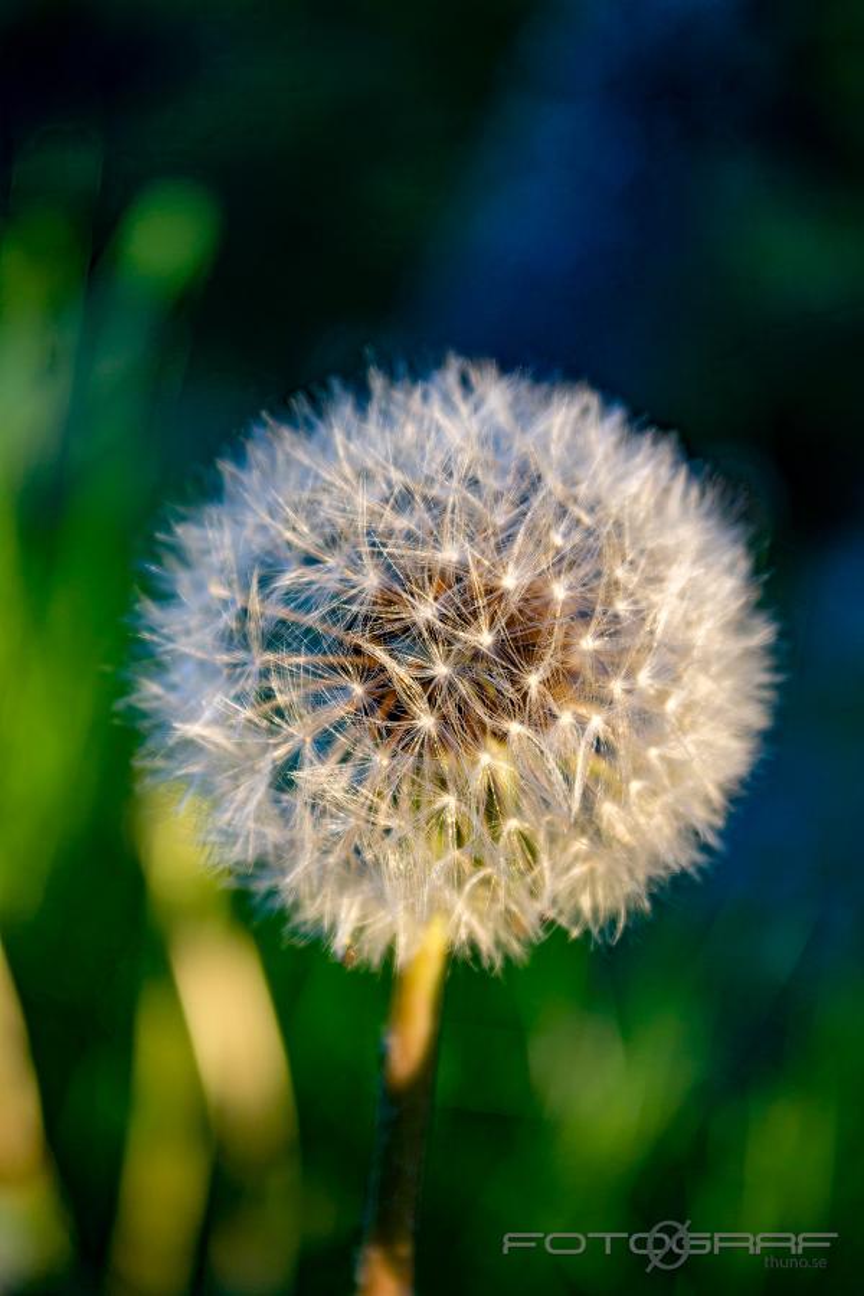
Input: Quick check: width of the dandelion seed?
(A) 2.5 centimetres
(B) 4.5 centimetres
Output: (B) 4.5 centimetres
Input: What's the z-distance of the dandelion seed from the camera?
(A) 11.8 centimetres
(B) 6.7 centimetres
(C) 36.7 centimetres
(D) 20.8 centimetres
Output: (A) 11.8 centimetres
